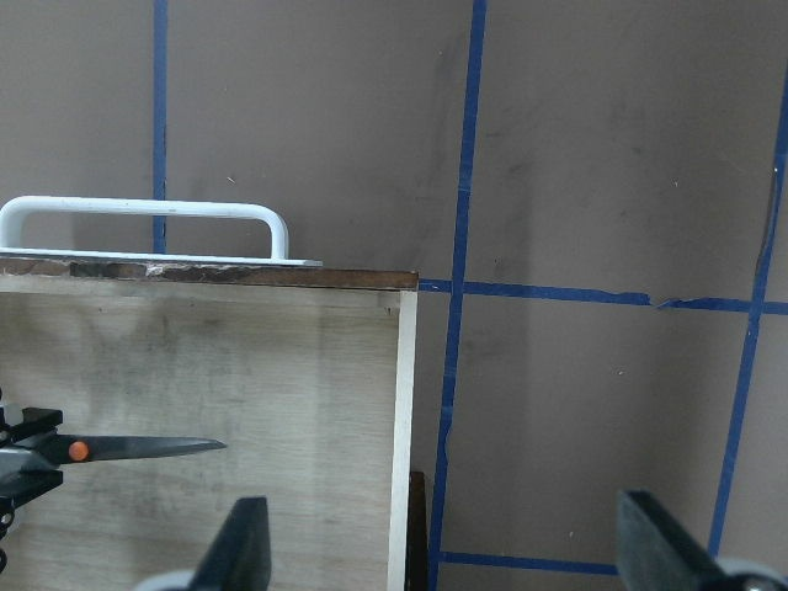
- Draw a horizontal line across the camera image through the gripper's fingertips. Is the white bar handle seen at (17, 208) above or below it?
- Above.
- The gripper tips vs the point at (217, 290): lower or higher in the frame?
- Lower.
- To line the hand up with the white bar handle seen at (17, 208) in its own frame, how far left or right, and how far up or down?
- 0.225m to the left, 0.091m up.
